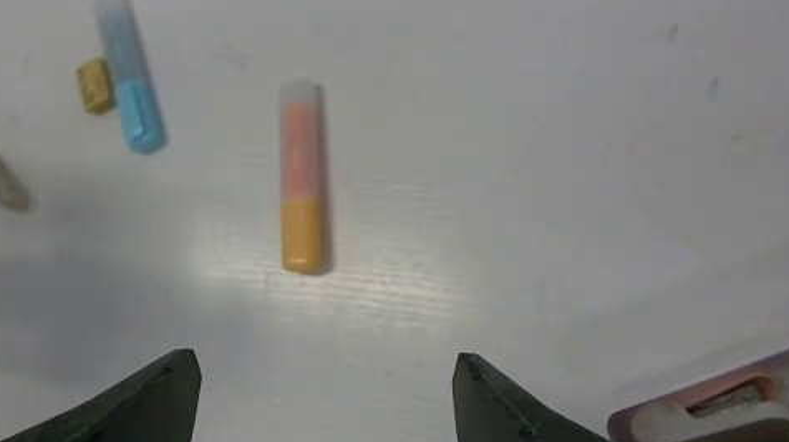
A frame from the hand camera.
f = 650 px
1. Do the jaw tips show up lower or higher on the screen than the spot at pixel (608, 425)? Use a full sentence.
The jaw tips are higher in the picture.
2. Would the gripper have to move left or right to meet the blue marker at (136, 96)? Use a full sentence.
Measured against the claw, the blue marker at (136, 96) lies left.
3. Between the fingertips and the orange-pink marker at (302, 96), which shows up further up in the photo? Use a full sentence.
The orange-pink marker at (302, 96) is further up in the photo.
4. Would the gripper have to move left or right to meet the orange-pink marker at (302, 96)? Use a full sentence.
Measured against the claw, the orange-pink marker at (302, 96) lies left.
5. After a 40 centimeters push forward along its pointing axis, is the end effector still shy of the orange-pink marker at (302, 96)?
no
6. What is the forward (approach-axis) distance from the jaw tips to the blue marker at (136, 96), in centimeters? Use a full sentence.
The forward distance from the fingertips along the gripper's axis to the blue marker at (136, 96) is 28.9 centimeters.
